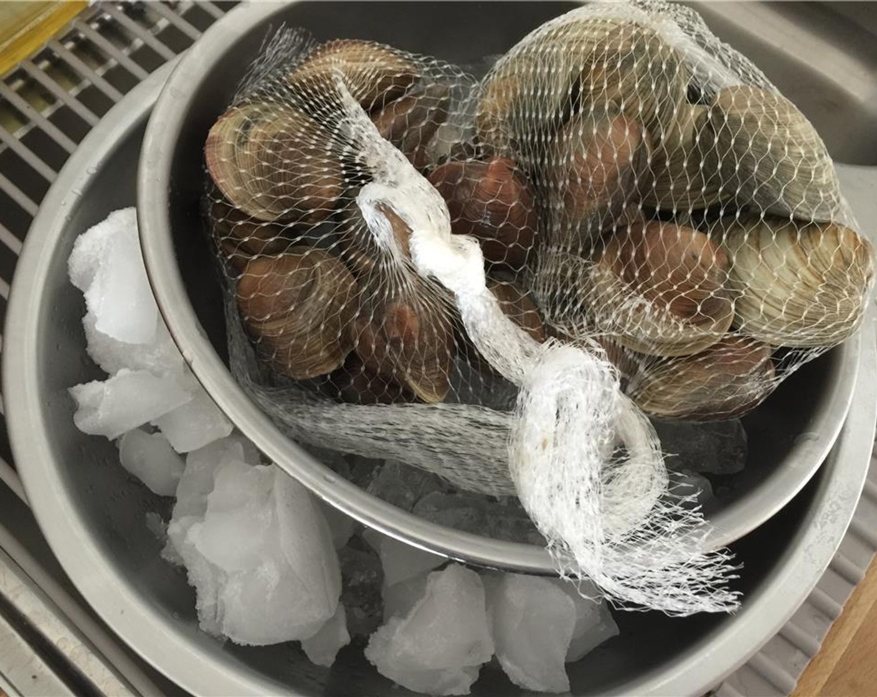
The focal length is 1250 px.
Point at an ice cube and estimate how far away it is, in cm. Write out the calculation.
Location: (255, 549)
Edge pixels: (201, 449), (301, 638)
Size in pixels = √((301 − 201)² + (638 − 449)²) = 214 px
Real size ≈ 9.5 cm
Distance = focal length × real size ÷ size in pixels = 1250 × 9.5 ÷ 214 = 55.5 cm
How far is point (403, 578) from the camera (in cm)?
57.4
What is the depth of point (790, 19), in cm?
71.3
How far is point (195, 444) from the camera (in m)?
0.573
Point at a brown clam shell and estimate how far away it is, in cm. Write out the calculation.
Location: (706, 381)
Edge pixels: (629, 396), (773, 369)
Size in pixels = √((773 − 629)² + (396 − 369)²) = 147 px
Real size ≈ 6.0 cm
Distance = focal length × real size ÷ size in pixels = 1250 × 6.0 ÷ 147 = 51.0 cm
